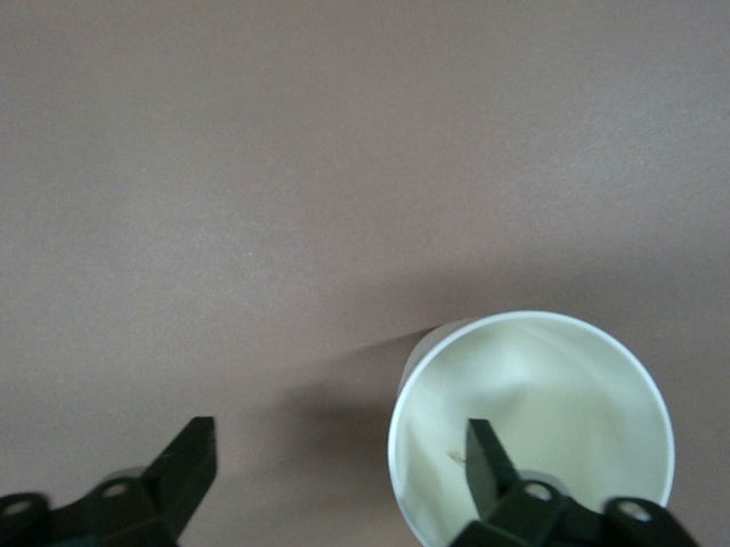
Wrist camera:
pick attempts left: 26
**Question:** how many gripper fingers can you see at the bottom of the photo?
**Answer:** two

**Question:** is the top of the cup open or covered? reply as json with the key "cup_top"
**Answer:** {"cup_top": "open"}

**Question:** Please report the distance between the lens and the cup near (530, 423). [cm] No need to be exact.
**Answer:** 19

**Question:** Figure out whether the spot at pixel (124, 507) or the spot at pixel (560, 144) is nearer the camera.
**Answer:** spot at pixel (124, 507)

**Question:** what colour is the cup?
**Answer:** white

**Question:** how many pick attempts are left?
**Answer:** 26 attempts

